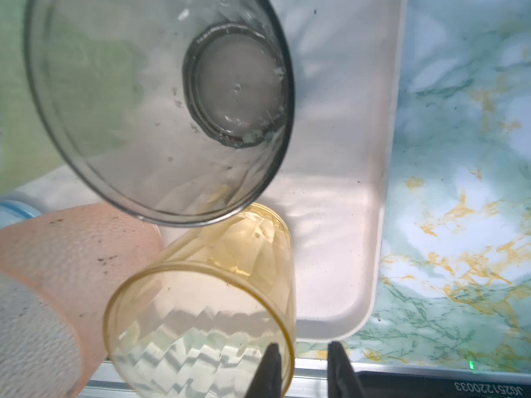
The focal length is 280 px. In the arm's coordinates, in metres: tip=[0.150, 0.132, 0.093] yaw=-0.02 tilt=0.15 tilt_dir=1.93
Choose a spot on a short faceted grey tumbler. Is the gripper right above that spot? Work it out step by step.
Short faceted grey tumbler: pixel (214, 108)
Where the gripper would land: (304, 239)
Error right in the picture ≈ -0.050 m
Error up in the picture ≈ 0.072 m
Picture right, in the arm's axes = (cos(yaw), sin(yaw)) = (cos(-0.02), sin(-0.02)) = (1.000, -0.020)
Picture up, in the arm's axes = (-sin(yaw), cos(yaw)) = (0.020, 1.000)
Move = error right × picture right + error up × picture up = -0.050 × (1.000, -0.020) + 0.072 × (0.020, 1.000) = (-0.049, 0.073) m
Target = tip + move = (0.150, 0.132) + (-0.049, 0.073) = (0.101, 0.205) m
Distance to move = √((-0.049)² + 0.073²) = 0.088 m
Lined up (within 0.02 m)? 0.088 ≥ 0.02, so no
